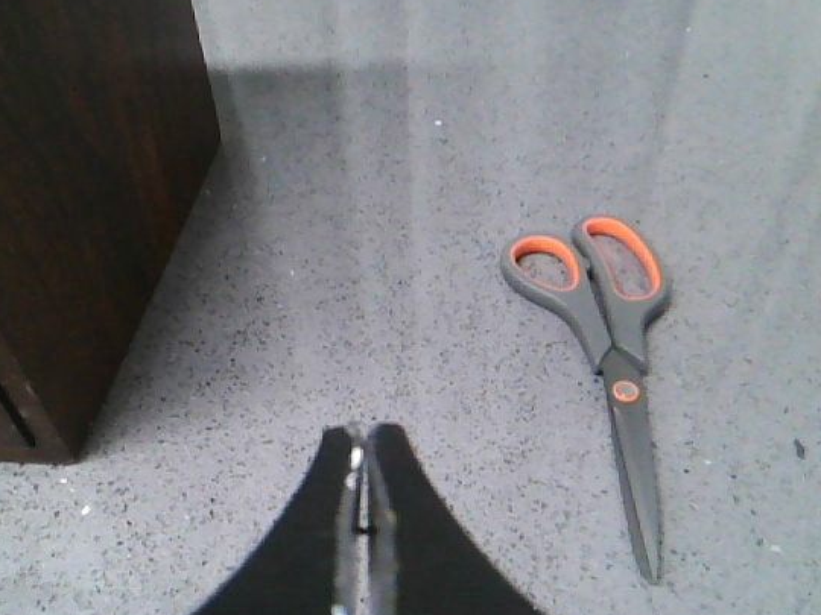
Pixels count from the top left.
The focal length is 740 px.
From the hand's current position, the dark wooden block seen at column 47, row 132 is to the left.
From the hand's current position, the scissors seen at column 608, row 318 is to the right.
From where the picture was taken, the dark wooden block seen at column 47, row 132 is about 0.284 meters away.
Measured in the wrist cam image, the dark wooden block seen at column 47, row 132's vertical distance from the end effector's aim line is 0.022 meters up.
The approach-axis offset between the TCP and the scissors seen at column 608, row 318 is 0.220 meters.
